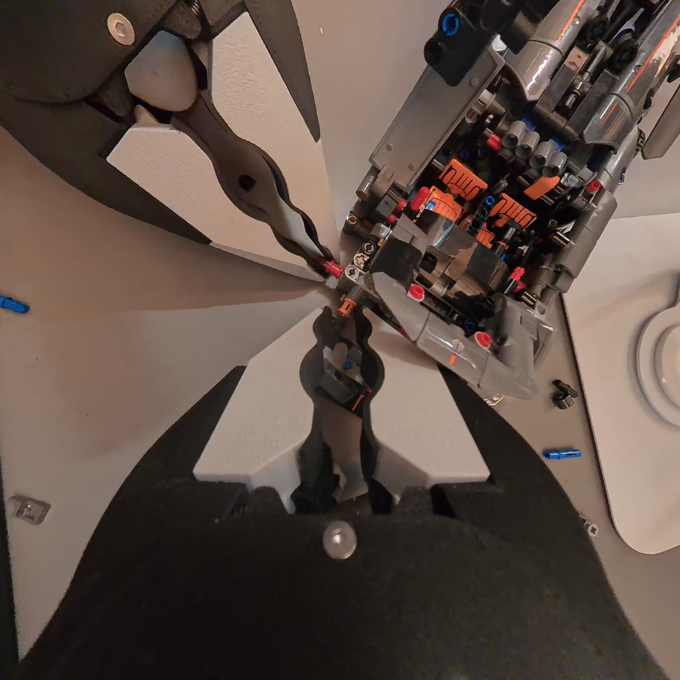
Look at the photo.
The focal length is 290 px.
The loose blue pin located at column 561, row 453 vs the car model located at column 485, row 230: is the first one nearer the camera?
No.

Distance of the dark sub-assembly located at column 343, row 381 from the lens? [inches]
5.9 in.

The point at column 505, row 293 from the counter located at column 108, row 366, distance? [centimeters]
Around 20.7 cm.

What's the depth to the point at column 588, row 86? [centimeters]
I'd estimate 12.8 cm.

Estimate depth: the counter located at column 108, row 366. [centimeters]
Estimated at 15.0 cm.

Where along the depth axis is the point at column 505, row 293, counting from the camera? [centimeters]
I'd say 15.1 cm.

